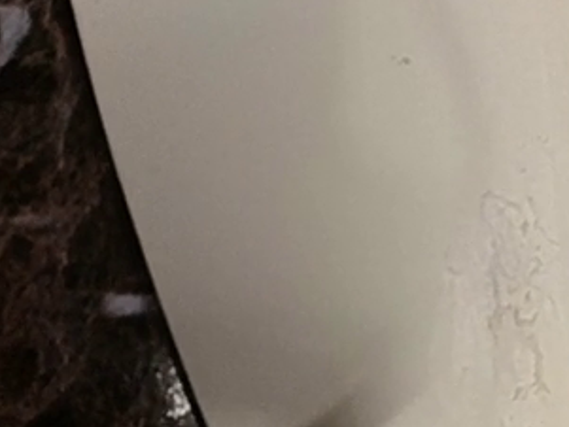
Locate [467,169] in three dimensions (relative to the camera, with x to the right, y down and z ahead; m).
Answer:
(0.034, -0.008, 0.117)

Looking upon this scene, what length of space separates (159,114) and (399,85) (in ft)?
0.14

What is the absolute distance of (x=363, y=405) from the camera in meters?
0.11

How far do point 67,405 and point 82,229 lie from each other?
1.01 inches

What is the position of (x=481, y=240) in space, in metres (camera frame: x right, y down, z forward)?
(0.038, 0.006, 0.121)

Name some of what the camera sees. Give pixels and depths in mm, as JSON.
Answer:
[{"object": "envelope", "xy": [322, 84], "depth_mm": 101}]

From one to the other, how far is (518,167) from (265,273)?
58 millimetres

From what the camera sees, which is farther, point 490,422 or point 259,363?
point 490,422

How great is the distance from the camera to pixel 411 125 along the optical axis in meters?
0.11

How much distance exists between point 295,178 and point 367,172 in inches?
0.53

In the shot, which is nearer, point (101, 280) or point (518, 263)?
point (101, 280)

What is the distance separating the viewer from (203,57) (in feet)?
0.30

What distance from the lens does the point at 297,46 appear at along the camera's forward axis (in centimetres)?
9.8

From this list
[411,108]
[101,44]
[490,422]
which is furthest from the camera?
[490,422]

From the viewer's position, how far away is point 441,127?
0.370ft

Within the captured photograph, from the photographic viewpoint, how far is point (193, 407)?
98mm

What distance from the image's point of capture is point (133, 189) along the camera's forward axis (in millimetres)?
89

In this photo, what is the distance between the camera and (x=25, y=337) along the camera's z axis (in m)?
0.08
